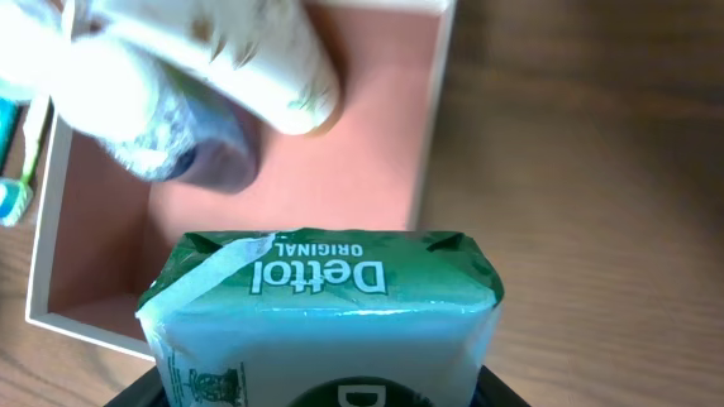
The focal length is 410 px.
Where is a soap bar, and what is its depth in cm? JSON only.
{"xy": [319, 328], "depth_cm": 5.8}
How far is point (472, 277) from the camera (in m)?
0.062
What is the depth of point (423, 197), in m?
0.266
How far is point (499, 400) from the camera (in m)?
0.066
